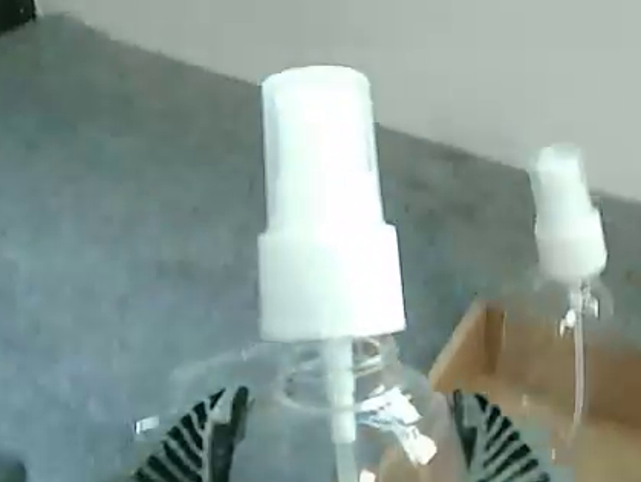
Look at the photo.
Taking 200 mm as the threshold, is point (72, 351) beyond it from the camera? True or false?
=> True
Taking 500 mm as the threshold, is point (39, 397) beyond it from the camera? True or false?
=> False
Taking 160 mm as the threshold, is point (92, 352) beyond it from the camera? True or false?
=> True
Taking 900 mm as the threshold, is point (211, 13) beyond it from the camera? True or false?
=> False
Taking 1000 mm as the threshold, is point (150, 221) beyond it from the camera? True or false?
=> False
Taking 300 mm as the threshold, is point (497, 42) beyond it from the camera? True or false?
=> True
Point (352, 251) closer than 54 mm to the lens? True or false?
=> False
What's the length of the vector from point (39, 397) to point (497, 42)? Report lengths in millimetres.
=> 336 mm
